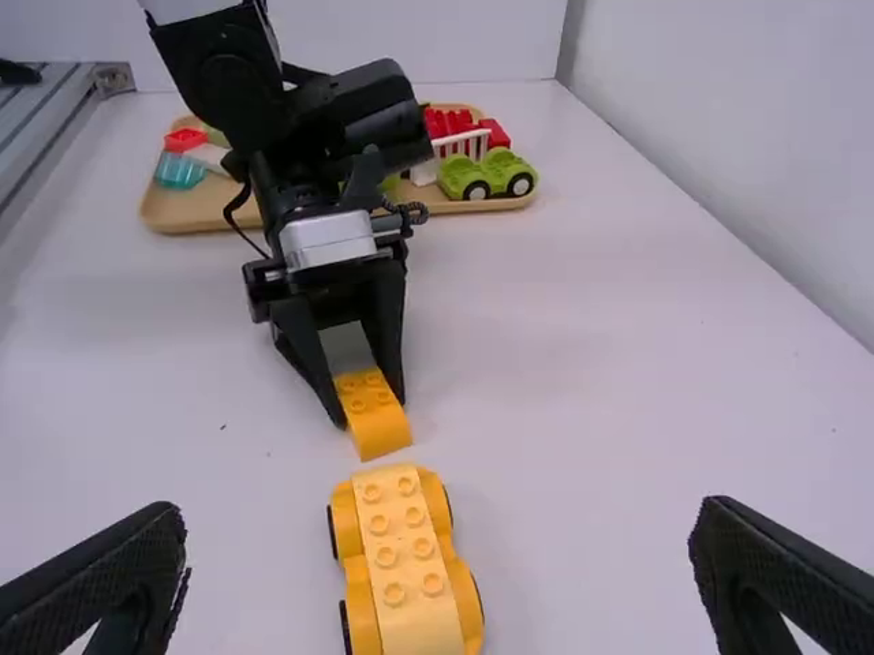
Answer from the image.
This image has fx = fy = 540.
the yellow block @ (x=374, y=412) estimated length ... 54 millimeters
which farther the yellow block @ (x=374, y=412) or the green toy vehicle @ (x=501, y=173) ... The green toy vehicle
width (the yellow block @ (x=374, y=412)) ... 32 millimeters
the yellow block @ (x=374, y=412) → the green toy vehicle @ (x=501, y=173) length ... 320 millimeters
